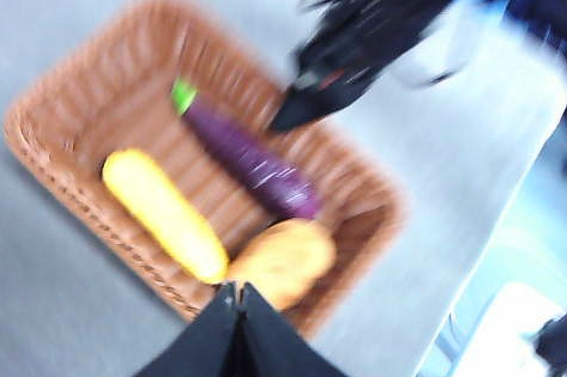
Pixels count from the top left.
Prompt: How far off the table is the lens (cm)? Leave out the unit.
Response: 53.5

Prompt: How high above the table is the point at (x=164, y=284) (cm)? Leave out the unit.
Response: 6.0

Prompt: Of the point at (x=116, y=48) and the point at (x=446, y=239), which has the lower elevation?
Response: point at (x=446, y=239)

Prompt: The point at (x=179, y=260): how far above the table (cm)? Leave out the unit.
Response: 4.9

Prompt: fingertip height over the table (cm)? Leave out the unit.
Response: 40.6

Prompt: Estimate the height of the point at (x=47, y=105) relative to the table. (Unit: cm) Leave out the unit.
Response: 6.1

